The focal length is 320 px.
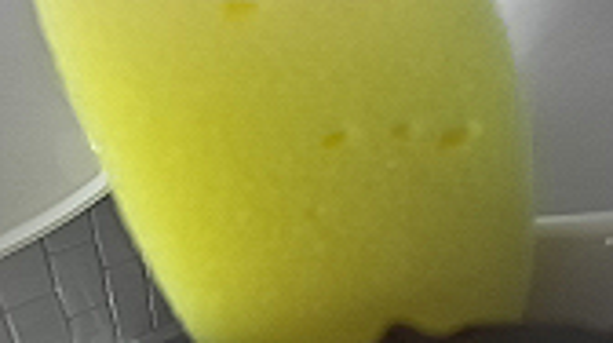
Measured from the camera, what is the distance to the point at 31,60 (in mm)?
271

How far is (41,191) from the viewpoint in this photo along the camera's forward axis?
284mm

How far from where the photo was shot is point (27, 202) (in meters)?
0.279

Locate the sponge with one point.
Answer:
(311, 166)

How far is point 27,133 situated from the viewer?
0.909ft

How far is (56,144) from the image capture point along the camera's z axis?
0.289 metres

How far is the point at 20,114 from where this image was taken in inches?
10.78

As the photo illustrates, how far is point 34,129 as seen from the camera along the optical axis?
28.0 cm
